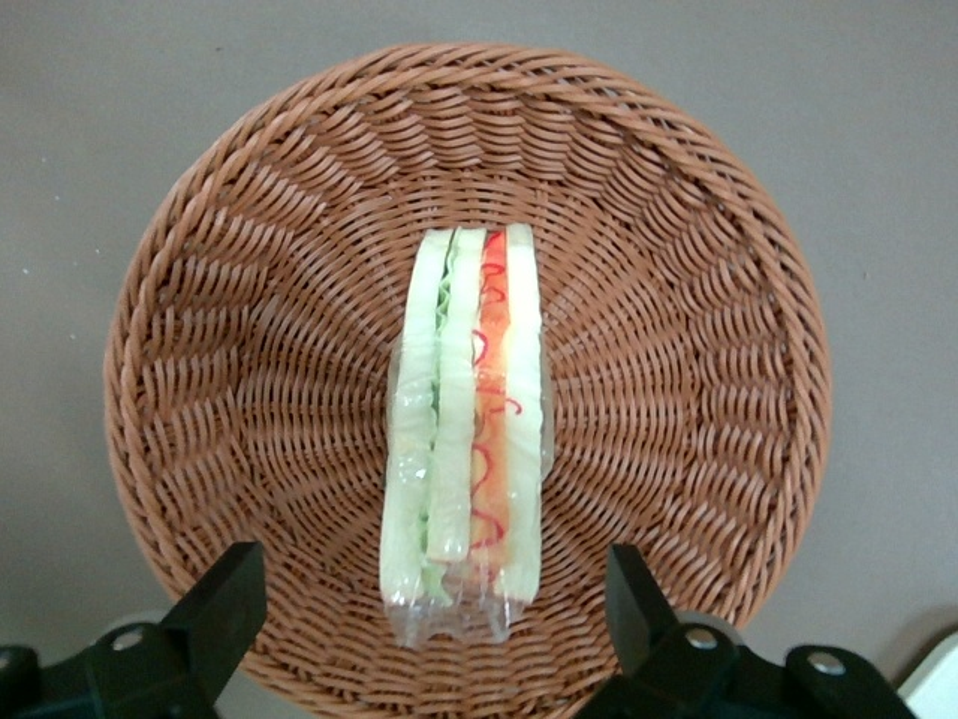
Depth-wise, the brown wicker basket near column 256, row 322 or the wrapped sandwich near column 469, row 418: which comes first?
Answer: wrapped sandwich
